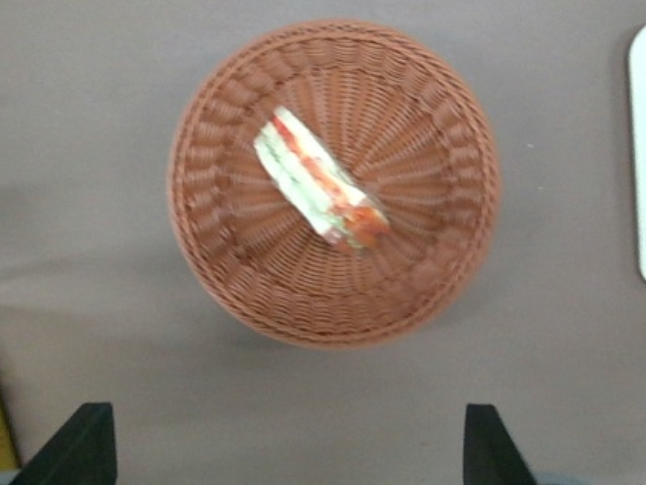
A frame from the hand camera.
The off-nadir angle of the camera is 13°.
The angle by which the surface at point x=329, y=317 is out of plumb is 32°.
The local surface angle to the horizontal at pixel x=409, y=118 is 2°.
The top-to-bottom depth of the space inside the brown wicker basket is 4 centimeters.
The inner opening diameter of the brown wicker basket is 27 centimeters.
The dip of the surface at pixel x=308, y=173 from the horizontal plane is 49°.
